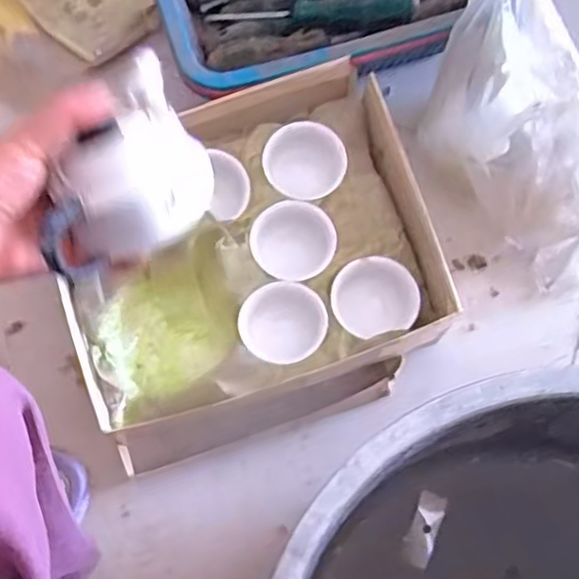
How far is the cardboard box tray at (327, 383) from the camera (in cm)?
50.1
